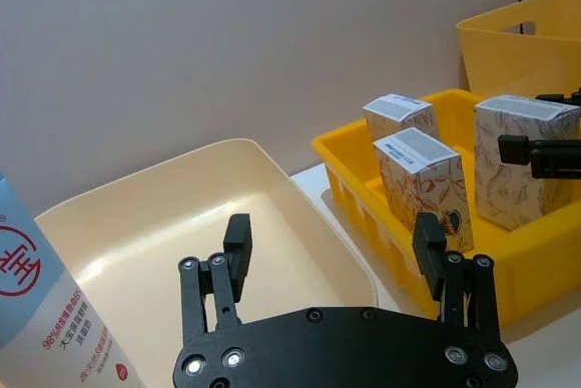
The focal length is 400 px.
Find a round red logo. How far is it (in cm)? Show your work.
Position in the image: (18, 258)
Edges: (20, 231), (20, 295)
Span in the image = 295 − 231 = 64 px
True span ≈ 3.4 cm
Depth = focal length × true span ÷ span in the image = 400 × 3.4 ÷ 64 = 21.2 cm
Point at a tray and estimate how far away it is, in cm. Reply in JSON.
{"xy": [123, 235], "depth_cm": 43.7}
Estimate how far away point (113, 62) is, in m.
0.403
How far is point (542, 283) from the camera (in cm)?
24.2
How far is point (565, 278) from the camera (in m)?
0.248
